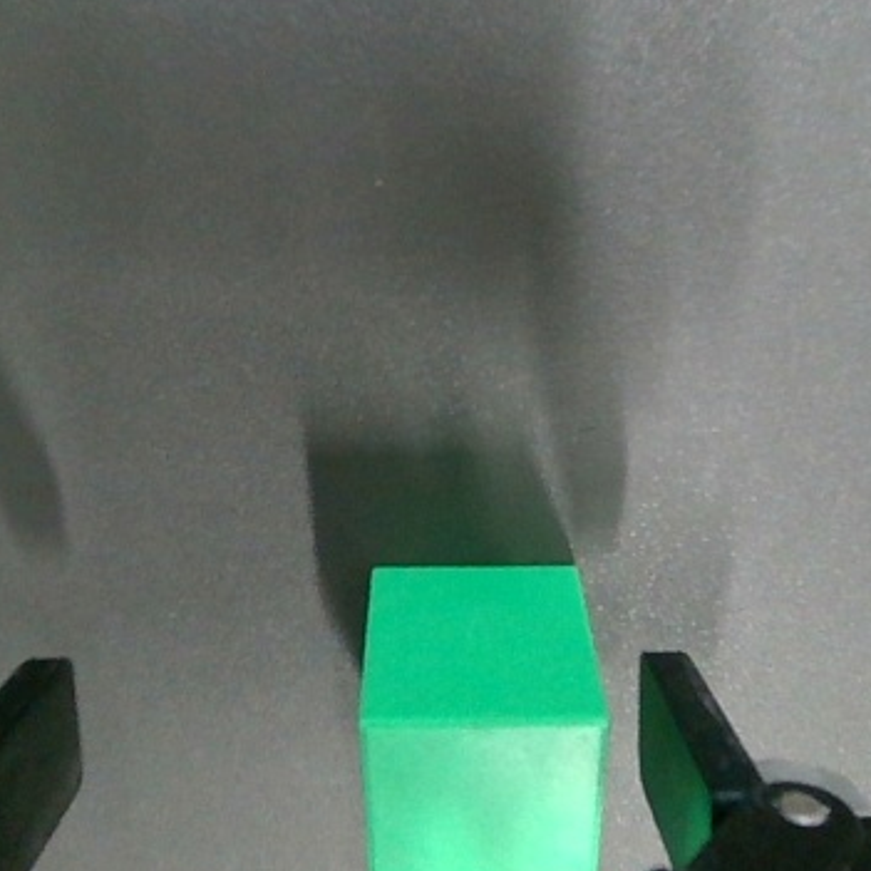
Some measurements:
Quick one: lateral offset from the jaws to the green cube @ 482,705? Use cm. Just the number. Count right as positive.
1.9
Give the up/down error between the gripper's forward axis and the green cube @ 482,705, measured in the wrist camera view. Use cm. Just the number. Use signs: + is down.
-1.6
